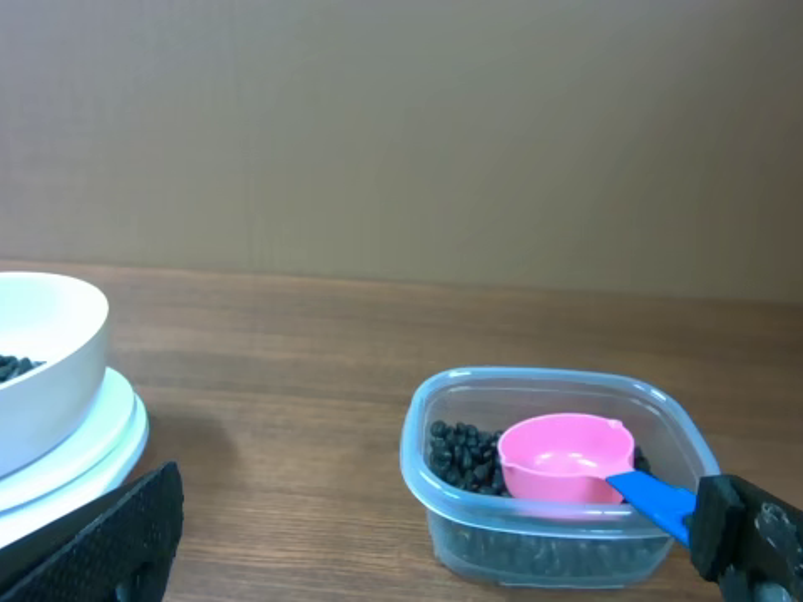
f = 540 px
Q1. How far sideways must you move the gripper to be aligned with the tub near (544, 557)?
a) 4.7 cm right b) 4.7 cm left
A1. a

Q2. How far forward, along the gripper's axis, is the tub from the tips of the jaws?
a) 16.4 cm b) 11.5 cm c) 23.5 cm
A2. b

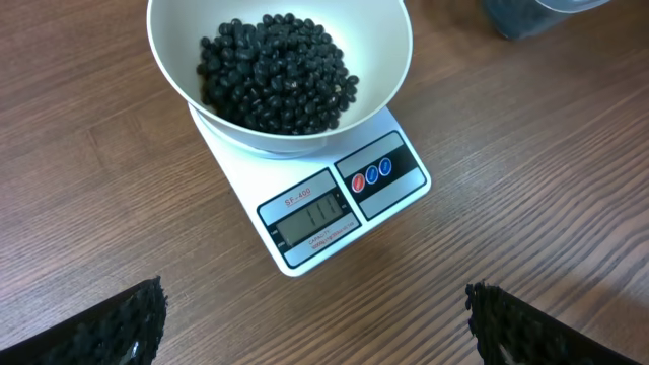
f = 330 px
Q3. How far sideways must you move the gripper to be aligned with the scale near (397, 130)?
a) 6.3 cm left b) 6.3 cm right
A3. b

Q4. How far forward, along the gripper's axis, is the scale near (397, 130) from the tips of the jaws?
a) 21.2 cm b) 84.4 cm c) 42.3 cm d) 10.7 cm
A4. a

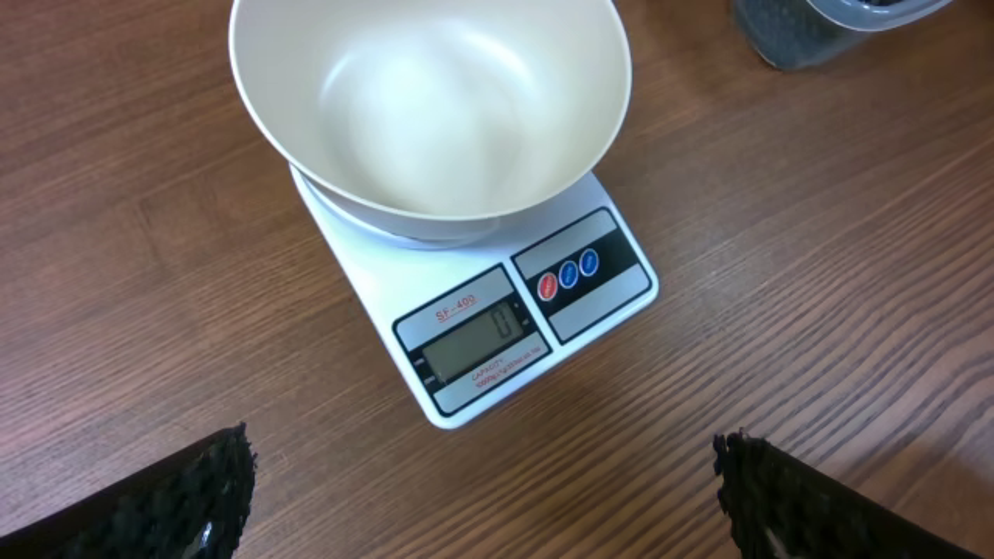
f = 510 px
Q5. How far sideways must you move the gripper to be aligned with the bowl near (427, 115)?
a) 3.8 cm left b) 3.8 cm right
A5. a

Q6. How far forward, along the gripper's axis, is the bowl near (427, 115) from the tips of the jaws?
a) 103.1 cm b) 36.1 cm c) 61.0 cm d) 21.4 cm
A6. d

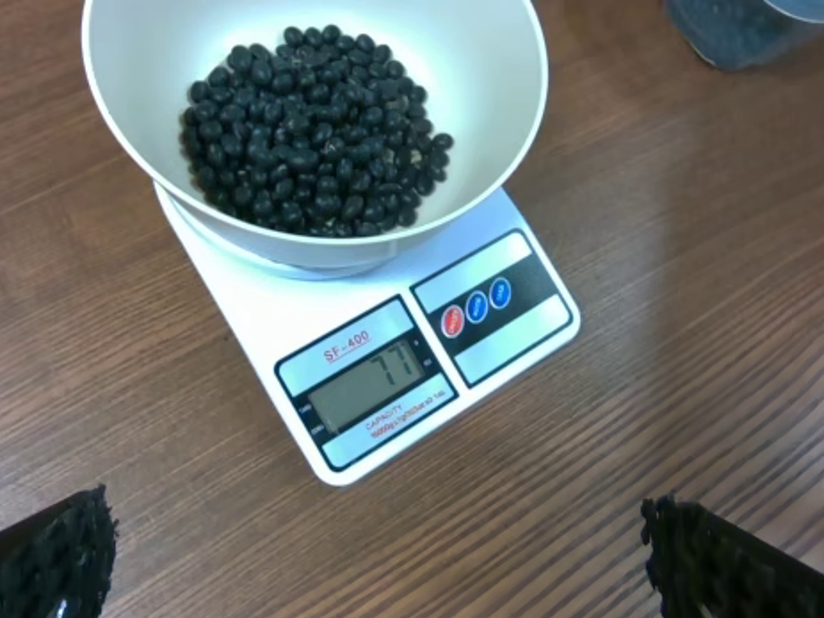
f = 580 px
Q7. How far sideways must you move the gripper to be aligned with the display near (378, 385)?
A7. 0.8 cm left.

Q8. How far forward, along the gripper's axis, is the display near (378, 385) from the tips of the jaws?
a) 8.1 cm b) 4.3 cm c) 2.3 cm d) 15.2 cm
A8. d

